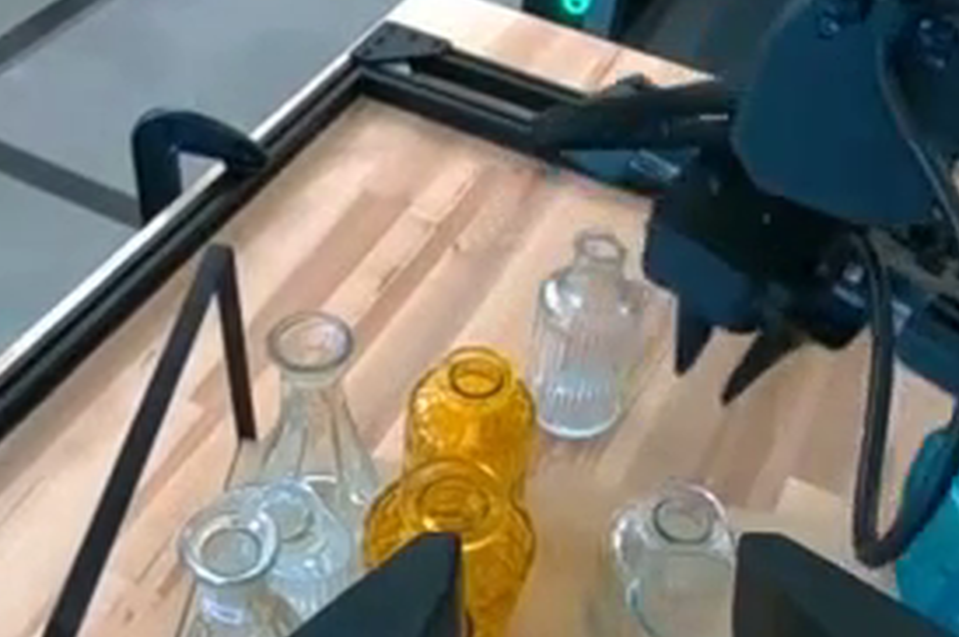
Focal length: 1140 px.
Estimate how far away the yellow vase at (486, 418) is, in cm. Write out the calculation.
Physical size ≈ 5.8 cm
Edge pixels: (411, 397), (532, 432)
Size in the image = √((532 − 411)² + (432 − 397)²) = 126 px
Distance from the camera = focal length × physical size ÷ size in the image = 1140 × 5.8 ÷ 126 = 52.5 cm
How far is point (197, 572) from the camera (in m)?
0.387
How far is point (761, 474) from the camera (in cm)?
68.3
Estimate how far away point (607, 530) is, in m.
0.585
